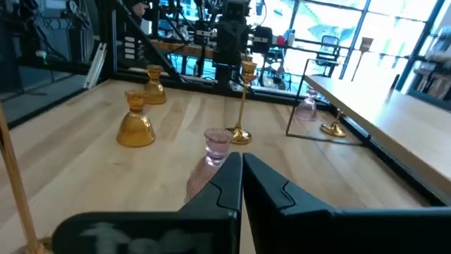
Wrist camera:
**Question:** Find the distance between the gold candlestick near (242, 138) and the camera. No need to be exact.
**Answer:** Close to 0.48 m.

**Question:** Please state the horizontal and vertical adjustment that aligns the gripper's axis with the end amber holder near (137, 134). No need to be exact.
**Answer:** Go 0.16 m left and 0.10 m down.

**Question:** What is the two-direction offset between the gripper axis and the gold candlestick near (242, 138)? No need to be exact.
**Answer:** Go 0.03 m right and 0.14 m down.

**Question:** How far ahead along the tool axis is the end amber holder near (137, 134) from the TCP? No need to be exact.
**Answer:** Approximately 0.27 m.

